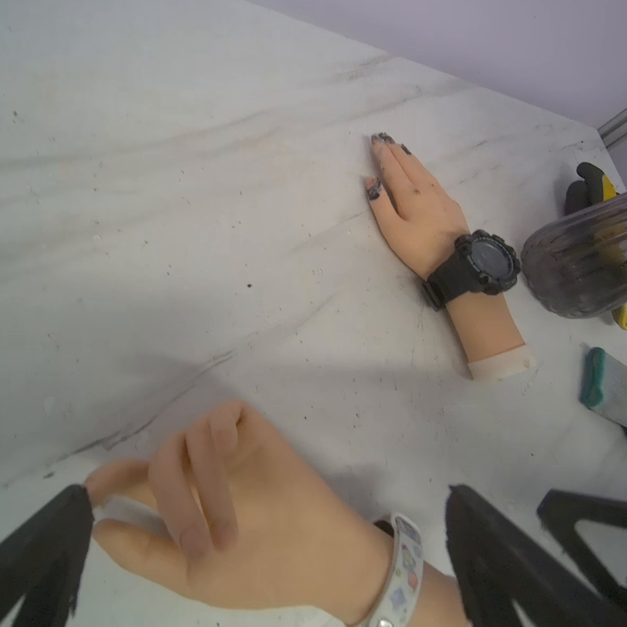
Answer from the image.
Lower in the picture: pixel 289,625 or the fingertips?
pixel 289,625

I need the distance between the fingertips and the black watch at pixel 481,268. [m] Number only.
0.262

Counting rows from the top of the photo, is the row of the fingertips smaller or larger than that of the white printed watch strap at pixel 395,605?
smaller

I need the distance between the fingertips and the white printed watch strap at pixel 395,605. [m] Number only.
0.142

